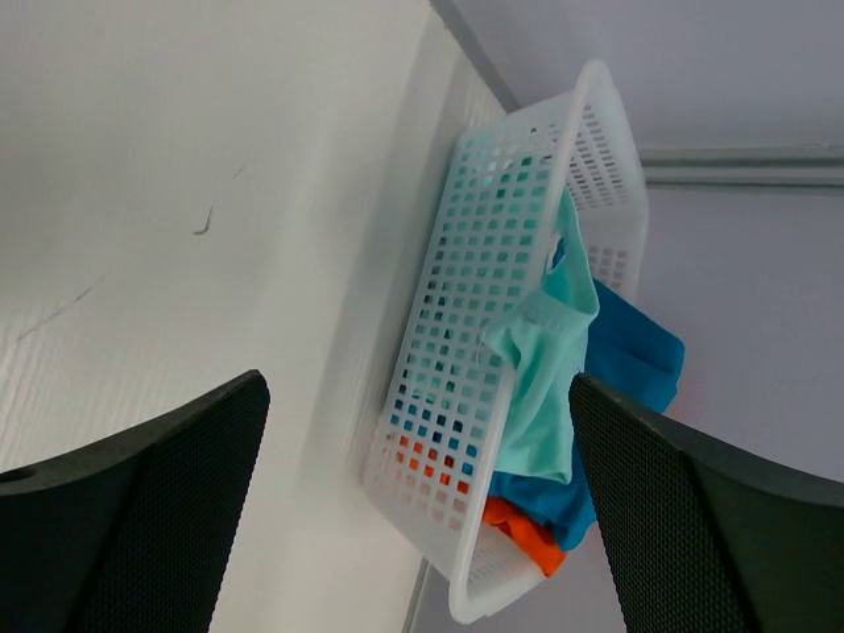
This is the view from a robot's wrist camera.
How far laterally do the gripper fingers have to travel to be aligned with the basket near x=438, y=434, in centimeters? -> Approximately 1.1 cm to the right.
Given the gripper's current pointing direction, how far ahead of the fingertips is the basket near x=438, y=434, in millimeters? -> About 65 mm along the axis.
